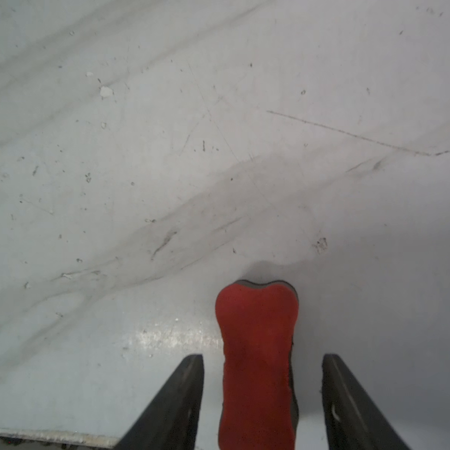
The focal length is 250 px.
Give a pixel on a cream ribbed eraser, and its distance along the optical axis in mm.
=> I can't answer that: there isn't a cream ribbed eraser in the photo.
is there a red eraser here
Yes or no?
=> Yes
